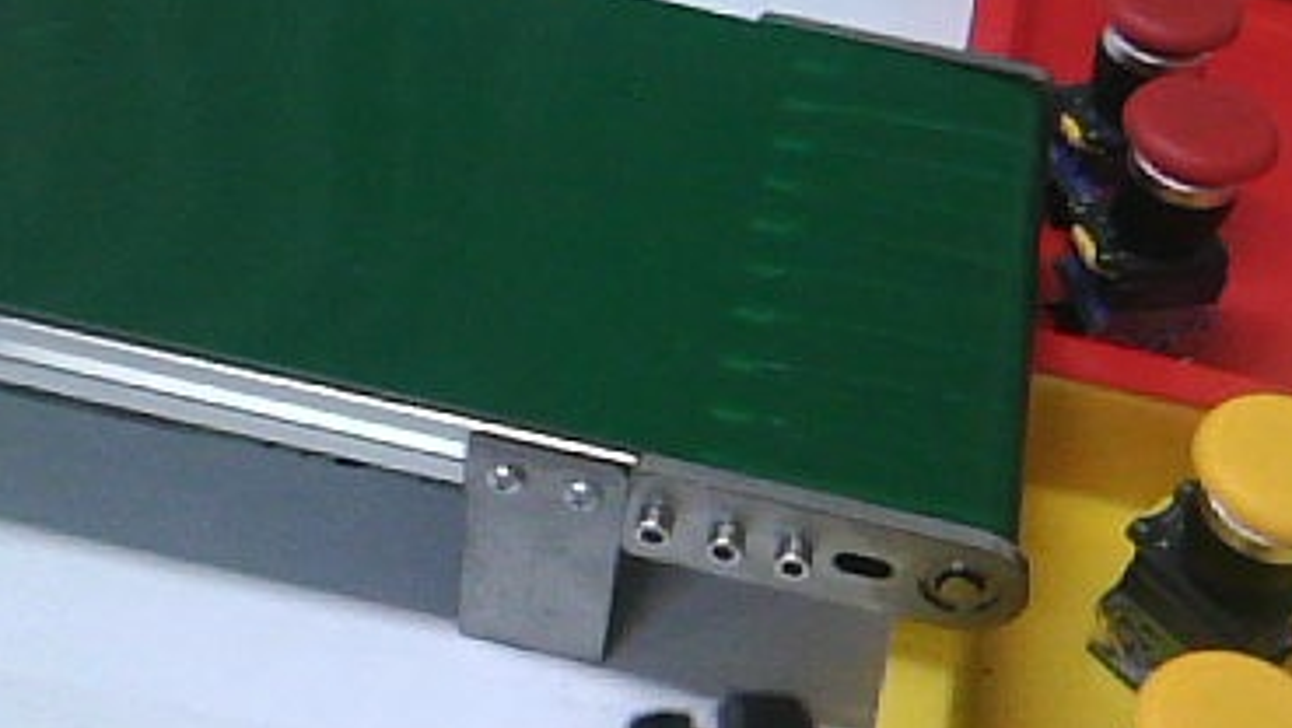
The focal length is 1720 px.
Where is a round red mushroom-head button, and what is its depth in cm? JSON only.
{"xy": [1164, 5], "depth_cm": 45.0}
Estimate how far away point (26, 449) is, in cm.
40.5
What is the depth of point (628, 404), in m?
0.346
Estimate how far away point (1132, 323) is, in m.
0.445
